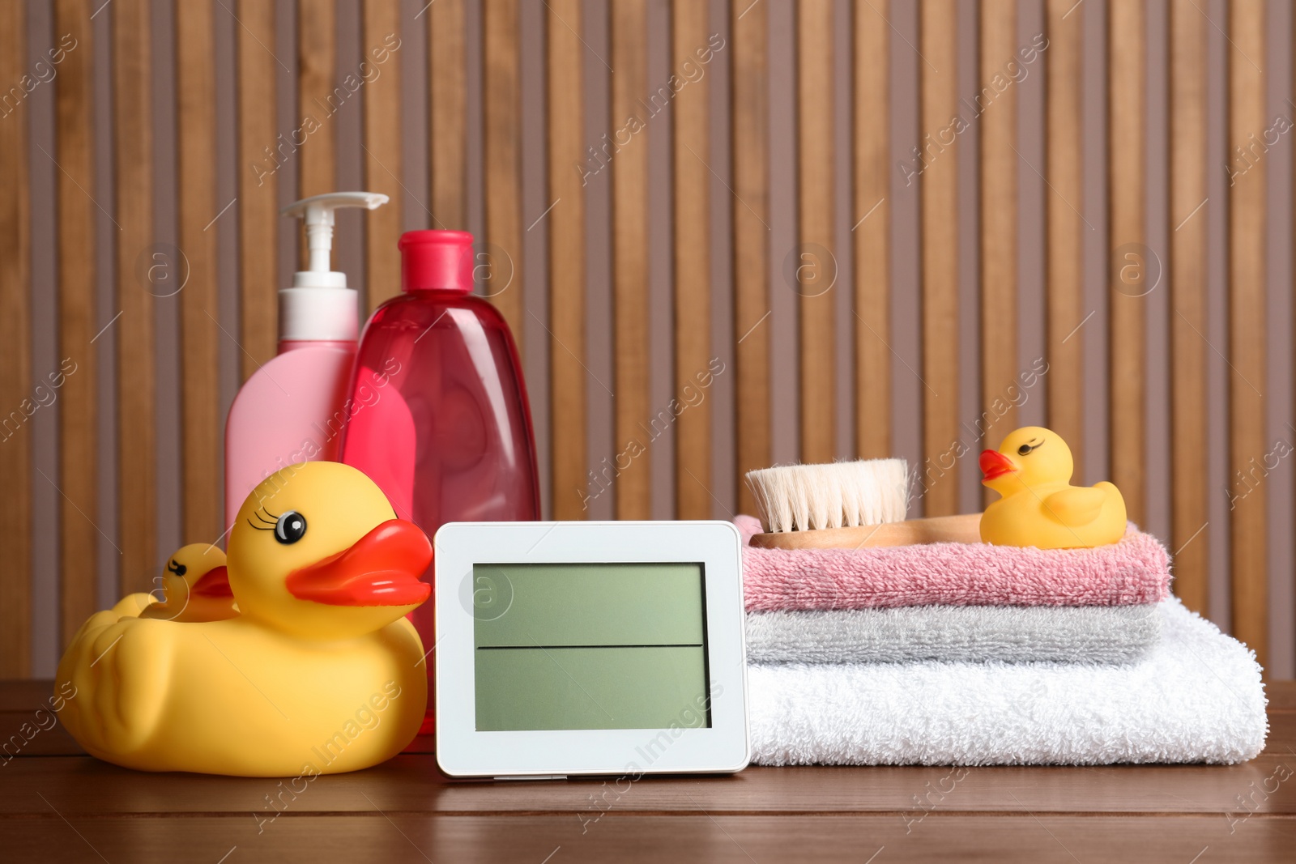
Q1. How far do you reckon the folded grey towel at (952, 635) is from the folded white towel at (1016, 708) (centimetres)? No need to be exact. Digits only.
A1. 4

Q2. Could a parallel gripper set to 8 centimeters close around the digital thermometer at (589, 649)?
A2. No

Q3. How long is the folded pink towel at (957, 574) physically (centimetres)? No need to be exact. Digits only.
A3. 17

